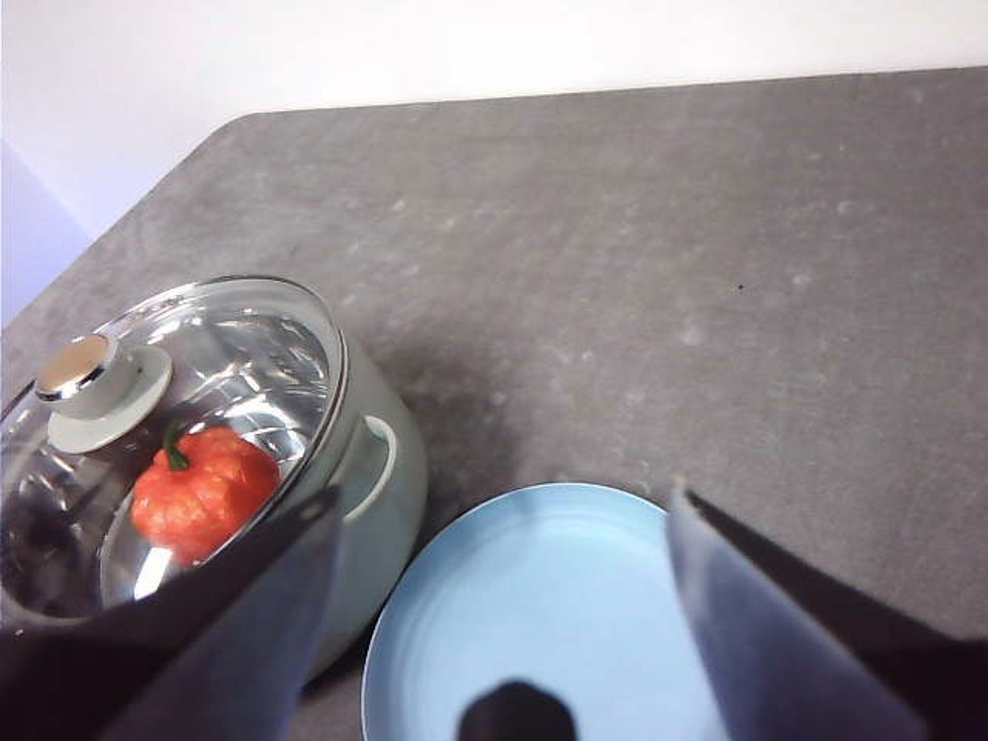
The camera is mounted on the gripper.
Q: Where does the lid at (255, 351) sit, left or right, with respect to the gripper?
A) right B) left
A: B
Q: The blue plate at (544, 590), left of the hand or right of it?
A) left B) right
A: B
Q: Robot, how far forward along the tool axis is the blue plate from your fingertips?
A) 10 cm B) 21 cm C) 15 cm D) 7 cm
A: B
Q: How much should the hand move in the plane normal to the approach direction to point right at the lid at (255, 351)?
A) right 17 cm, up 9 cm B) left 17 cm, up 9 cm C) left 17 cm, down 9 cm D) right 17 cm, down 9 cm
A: C
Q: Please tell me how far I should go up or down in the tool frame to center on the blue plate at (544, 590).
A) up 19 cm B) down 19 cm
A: B
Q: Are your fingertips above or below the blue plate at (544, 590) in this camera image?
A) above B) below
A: A
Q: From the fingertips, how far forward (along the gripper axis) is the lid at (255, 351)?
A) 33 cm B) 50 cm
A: A
